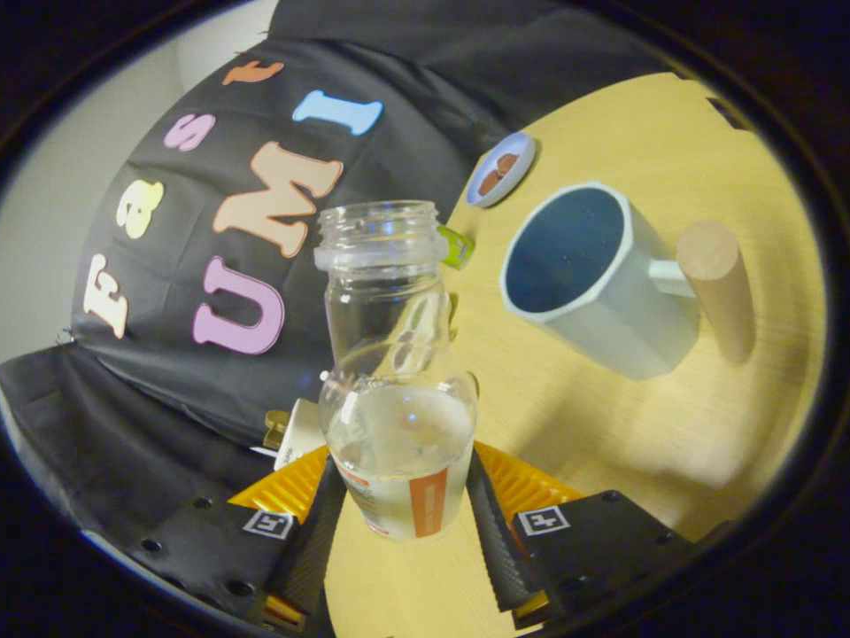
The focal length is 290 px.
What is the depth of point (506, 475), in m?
0.106
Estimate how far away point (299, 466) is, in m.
0.112
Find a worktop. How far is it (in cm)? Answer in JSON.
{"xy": [616, 417], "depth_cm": 15.6}
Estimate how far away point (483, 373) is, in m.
0.314
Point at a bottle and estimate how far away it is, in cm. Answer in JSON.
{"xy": [396, 373], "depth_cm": 9.1}
